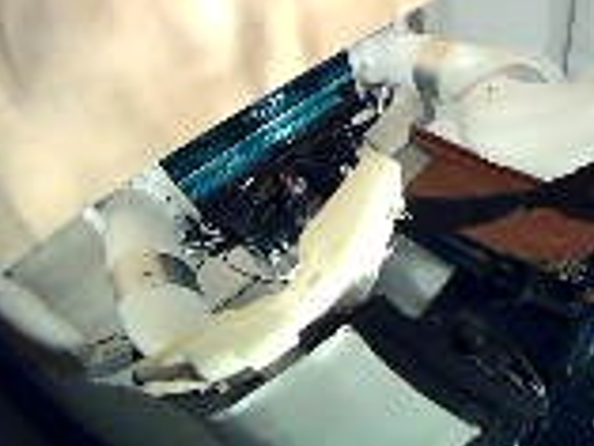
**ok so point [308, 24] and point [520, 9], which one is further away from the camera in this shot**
point [520, 9]

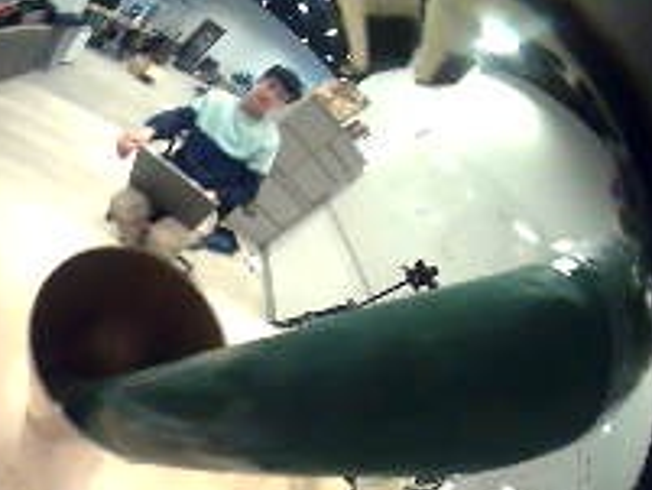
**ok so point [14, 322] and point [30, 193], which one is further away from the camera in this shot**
point [30, 193]

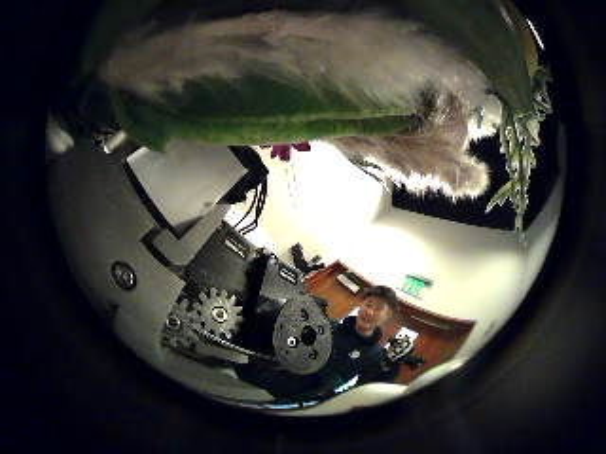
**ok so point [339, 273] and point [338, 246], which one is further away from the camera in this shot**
point [338, 246]

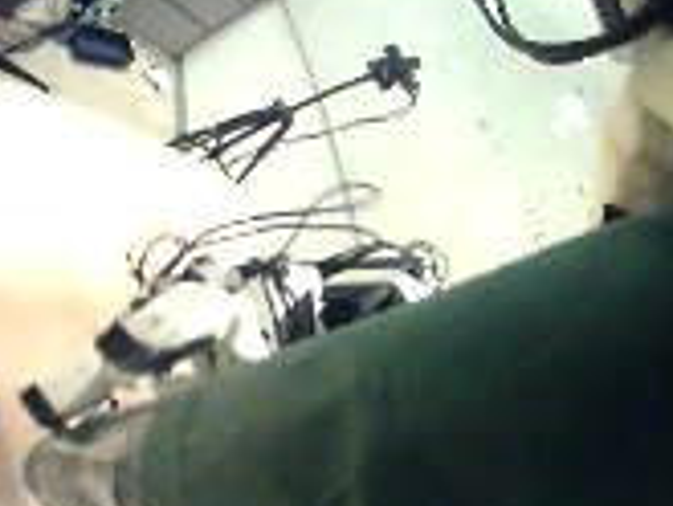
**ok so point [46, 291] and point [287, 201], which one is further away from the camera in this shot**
point [287, 201]

